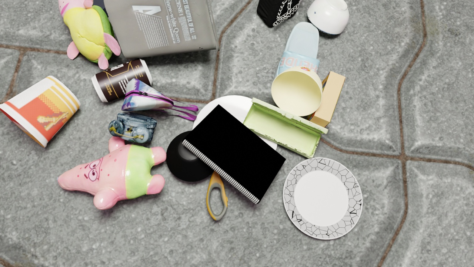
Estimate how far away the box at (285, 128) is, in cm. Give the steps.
Edges: (247, 113), (318, 143)
Physical size ≈ 18.2 cm
Apparent size = √((318 − 247)² + (143 − 113)²) = 77 px
Focal length ≈ 340 px
Depth = focal length × physical size ÷ apparent size = 340 × 18.2 ÷ 77 = 80.4 cm
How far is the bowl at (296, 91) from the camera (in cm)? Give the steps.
Edges: (270, 90), (322, 90)
Physical size ≈ 12.0 cm
Apparent size = 322 − 270 = 52 px
Depth = focal length × physical size ÷ apparent size = 340 × 12.0 ÷ 52 = 78.5 cm
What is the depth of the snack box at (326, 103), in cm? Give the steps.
Edges: (337, 73), (316, 124)
Physical size ≈ 13.5 cm
Apparent size = √((337 − 316)² + (124 − 73)²) = 55 px
Depth = focal length × physical size ÷ apparent size = 340 × 13.5 ÷ 55 = 83.5 cm
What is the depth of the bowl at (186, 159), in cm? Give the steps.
Edges: (176, 135), (202, 180)
Physical size ≈ 11.4 cm
Apparent size = √((202 − 176)² + (180 − 135)²) = 52 px
Depth = focal length × physical size ÷ apparent size = 340 × 11.4 ÷ 52 = 74.5 cm
